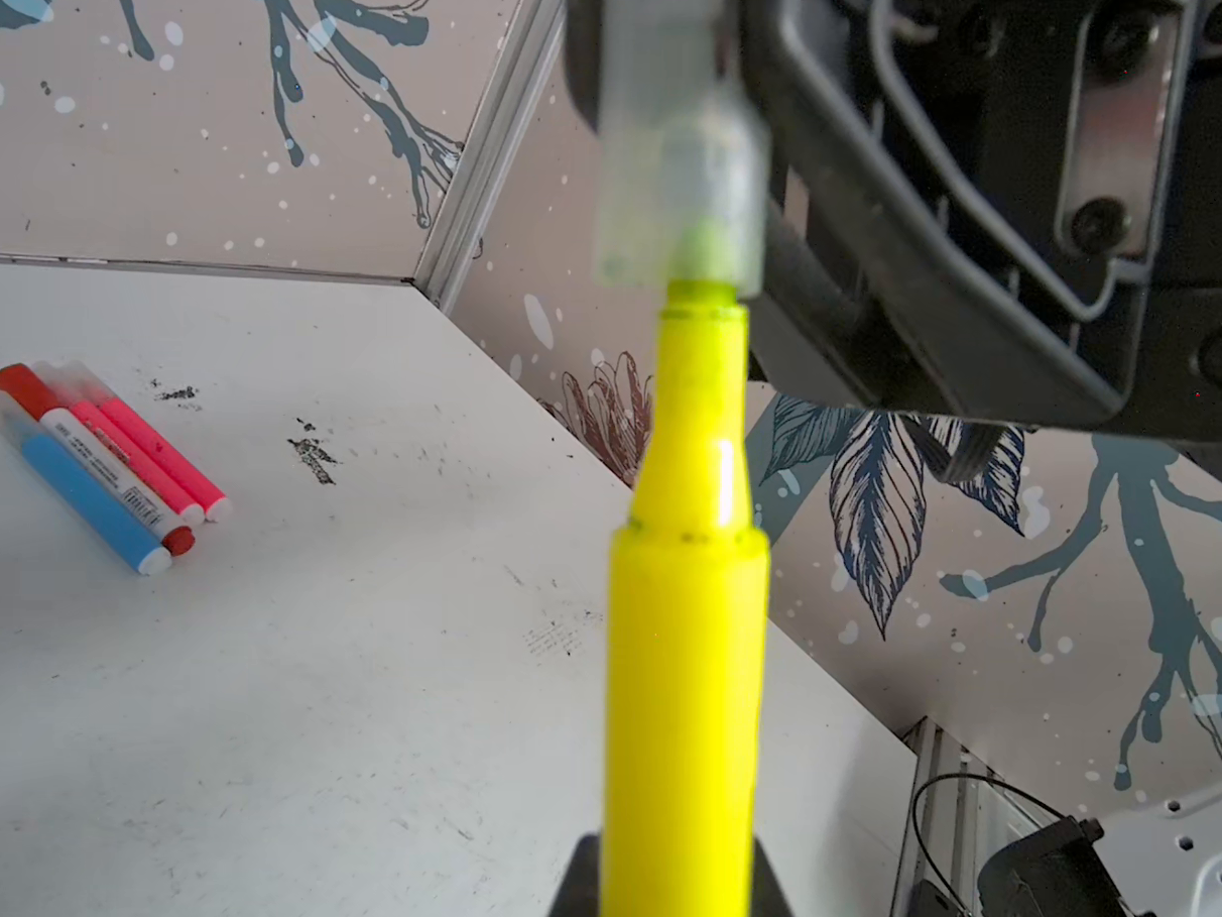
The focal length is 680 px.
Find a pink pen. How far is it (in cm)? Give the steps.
Position in the image: (207, 495)
Endpoints: (69, 363), (226, 516)
Span in the image = √((226 − 69)² + (516 − 363)²) = 219 px
Physical span ≈ 13.6 cm
Depth = focal length × physical span / span in the image = 680 × 13.6 / 219 = 42.2 cm
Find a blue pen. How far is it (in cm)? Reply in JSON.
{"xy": [52, 461], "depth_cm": 35.7}
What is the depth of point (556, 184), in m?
0.757
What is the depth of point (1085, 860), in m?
0.347
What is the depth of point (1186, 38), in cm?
8.9
